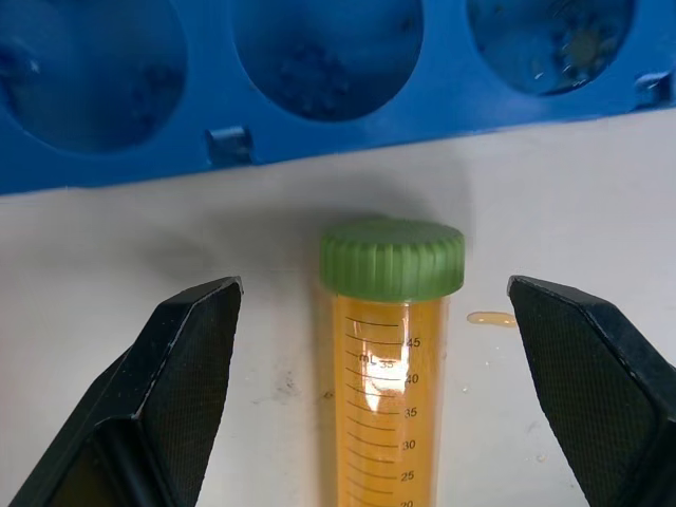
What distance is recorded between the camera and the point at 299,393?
0.419 ft

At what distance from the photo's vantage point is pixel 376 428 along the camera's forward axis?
0.356 ft

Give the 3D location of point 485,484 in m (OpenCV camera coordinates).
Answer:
(0.048, 0.076, 0.135)

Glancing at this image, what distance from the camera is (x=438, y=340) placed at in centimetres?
10.8

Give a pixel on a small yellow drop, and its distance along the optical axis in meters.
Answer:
[488,317], 0.125 meters

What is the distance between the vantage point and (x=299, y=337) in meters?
0.123

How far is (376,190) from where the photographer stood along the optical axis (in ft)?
0.374

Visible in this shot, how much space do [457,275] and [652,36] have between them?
6.2cm

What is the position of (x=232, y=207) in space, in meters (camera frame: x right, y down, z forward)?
(-0.028, -0.013, 0.111)

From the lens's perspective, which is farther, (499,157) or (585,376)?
(499,157)

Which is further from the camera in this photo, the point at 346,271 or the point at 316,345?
the point at 316,345

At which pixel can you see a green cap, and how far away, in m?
(393,259), 0.093 m

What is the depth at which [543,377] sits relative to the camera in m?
0.087

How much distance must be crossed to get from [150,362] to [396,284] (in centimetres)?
5.2

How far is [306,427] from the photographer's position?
0.131 metres

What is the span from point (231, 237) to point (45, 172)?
0.044m

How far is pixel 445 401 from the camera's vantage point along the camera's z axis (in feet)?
0.434

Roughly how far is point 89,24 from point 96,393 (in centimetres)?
8.2
